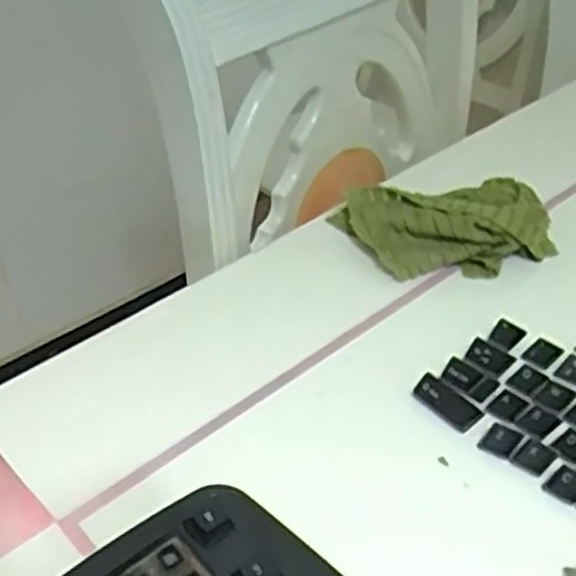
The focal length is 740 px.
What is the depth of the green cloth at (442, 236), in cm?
58.1
